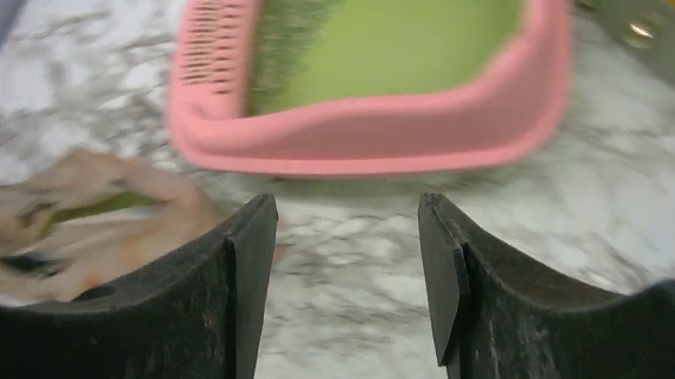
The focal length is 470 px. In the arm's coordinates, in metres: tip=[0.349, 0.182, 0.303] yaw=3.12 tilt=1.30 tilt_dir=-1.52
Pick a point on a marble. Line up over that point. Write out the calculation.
Marble: at (627, 204)
Spot straight below the gripper: (440, 293)
Offset right in the image ≈ 0.165 m
Offset up in the image ≈ 0.066 m
Image right, in the arm's axes = (cos(yaw), sin(yaw)) = (cos(3.12), sin(3.12)) = (-1.000, 0.022)
Image up, in the arm's axes = (-sin(yaw), cos(yaw)) = (-0.022, -1.000)
Move = offset right × image right + offset up × image up = 0.165 × (-1.000, 0.022) + 0.066 × (-0.022, -1.000) = (-0.166, -0.062) m
Target = tip + move = (0.349, 0.182) + (-0.166, -0.062) = (0.183, 0.120) m
Distance to move = √((-0.166)² + (-0.062)²) = 0.177 m
Already lined up (within 0.02 m)? 0.177 ≥ 0.02, so no
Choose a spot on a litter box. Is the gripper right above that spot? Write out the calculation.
Litter box: at (378, 30)
Spot straight below the gripper: (440, 293)
Offset right in the image ≈ -0.046 m
Offset up in the image ≈ 0.278 m
Image right, in the arm's axes = (cos(yaw), sin(yaw)) = (cos(3.12), sin(3.12)) = (-1.000, 0.022)
Image up, in the arm's axes = (-sin(yaw), cos(yaw)) = (-0.022, -1.000)
Move = offset right × image right + offset up × image up = -0.046 × (-1.000, 0.022) + 0.278 × (-0.022, -1.000) = (0.040, -0.279) m
Target = tip + move = (0.349, 0.182) + (0.040, -0.279) = (0.389, -0.097) m
Distance to move = √(0.040² + (-0.279)²) = 0.282 m
Lined up (within 0.02 m)? 0.282 ≥ 0.02, so no
